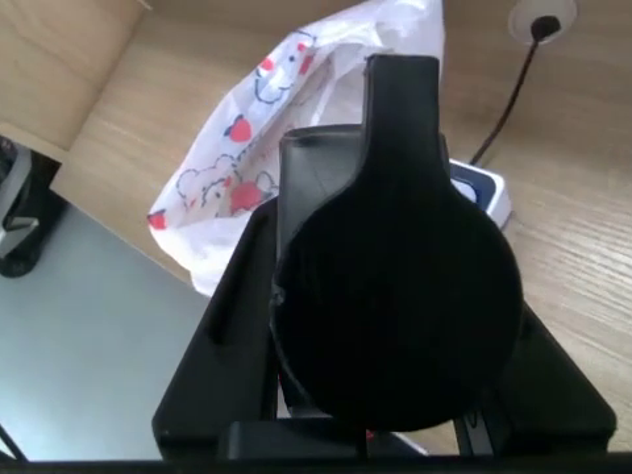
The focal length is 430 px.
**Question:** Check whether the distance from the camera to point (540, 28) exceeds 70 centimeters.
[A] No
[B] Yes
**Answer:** A

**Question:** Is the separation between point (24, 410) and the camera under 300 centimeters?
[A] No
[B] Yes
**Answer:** B

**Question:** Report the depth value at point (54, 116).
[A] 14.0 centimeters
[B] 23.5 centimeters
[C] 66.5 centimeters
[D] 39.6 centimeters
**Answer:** C

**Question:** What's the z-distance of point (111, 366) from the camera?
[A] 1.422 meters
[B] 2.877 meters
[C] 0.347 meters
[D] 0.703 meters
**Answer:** A

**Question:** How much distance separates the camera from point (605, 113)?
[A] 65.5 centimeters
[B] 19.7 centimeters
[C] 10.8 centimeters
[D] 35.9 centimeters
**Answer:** D

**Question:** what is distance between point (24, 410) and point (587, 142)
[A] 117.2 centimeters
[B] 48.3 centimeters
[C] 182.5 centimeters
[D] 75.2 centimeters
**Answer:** C

